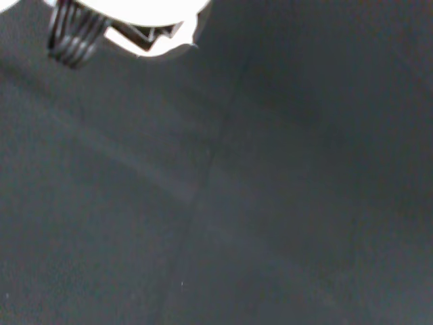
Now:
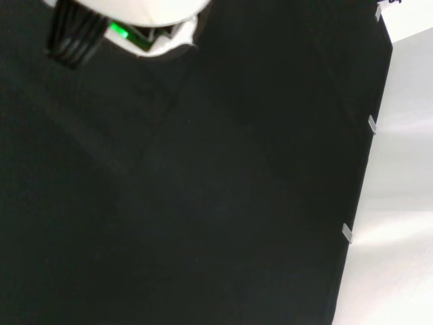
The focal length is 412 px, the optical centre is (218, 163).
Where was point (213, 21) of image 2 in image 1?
[251, 32]
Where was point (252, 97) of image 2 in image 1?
[312, 97]
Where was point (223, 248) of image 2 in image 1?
[317, 260]
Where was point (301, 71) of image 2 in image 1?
[361, 59]
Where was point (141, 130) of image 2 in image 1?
[200, 153]
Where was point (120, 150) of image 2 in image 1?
[182, 177]
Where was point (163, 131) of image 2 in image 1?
[222, 149]
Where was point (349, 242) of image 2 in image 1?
out of view
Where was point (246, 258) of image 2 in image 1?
[347, 268]
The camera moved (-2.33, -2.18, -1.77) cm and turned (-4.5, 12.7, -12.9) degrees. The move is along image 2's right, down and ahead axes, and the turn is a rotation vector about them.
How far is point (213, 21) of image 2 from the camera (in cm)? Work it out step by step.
Match in image 1: (251, 32)
Lens distortion: small
Without the rotation = (251, 32) rotated by (4.5, -12.7, 12.9) degrees = (193, -4)
Shift in y = -4 − 21 = -25 px
Pixels from centre = -4 − 163 = -167 px
Depth = (focal length × move down − pixels from centre × move ahead) ÷ shift = (412 × (-2.18) − (-167) × (-1.77)) ÷ (-25) = (-898.16 − 295.59) ÷ (-25) = -1193.75 ÷ (-25) = 47.8 cm
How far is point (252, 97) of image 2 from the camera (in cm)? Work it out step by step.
Match in image 1: (312, 97)
Lens distortion: small
Without the rotation = (312, 97) rotated by (4.5, -12.7, 12.9) degrees = (236, 78)
Shift in y = 78 − 97 = -19 px
Pixels from centre = 78 − 163 = -85 px
Depth = (focal length × move down − pixels from centre × move ahead) ÷ shift = (412 × (-2.18) − (-85) × (-1.77)) ÷ (-19) = (-898.16 − 150.45) ÷ (-19) = -1048.61 ÷ (-19) = 55.2 cm
